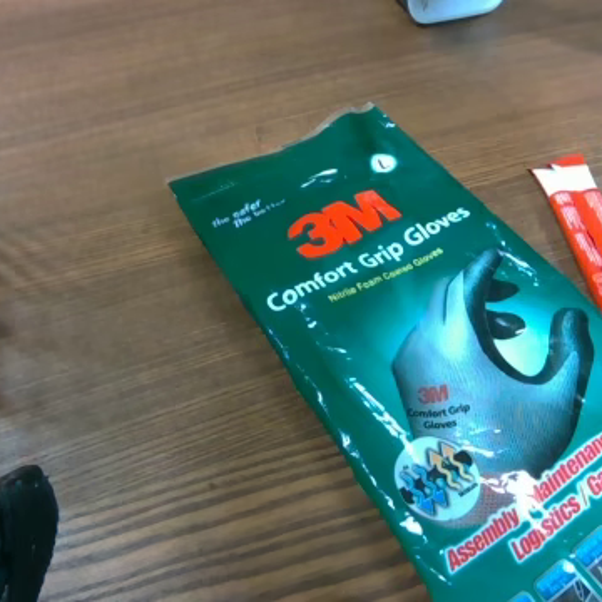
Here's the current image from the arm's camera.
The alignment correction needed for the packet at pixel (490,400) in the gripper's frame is 6cm right and 6cm down.
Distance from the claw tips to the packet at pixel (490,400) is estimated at 14cm.
